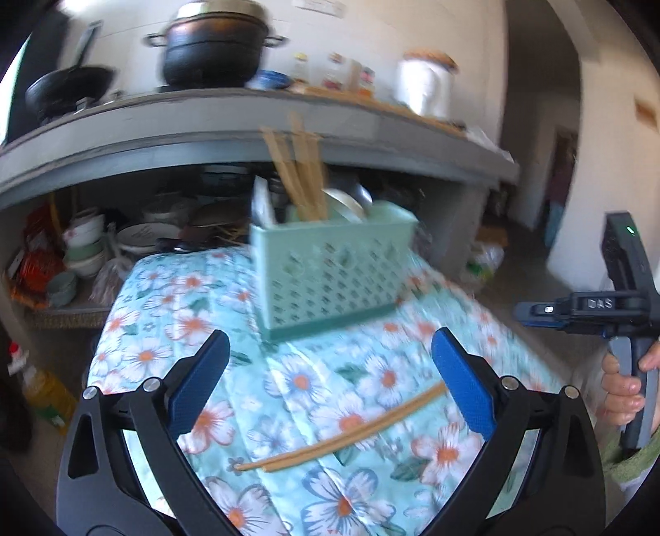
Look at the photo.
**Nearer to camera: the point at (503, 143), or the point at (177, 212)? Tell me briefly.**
the point at (177, 212)

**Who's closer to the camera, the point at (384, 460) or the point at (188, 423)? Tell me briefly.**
It looks like the point at (188, 423) is nearer.

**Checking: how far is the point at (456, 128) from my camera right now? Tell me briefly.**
About 530 mm.

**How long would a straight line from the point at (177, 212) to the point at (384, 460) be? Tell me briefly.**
They're about 795 mm apart.

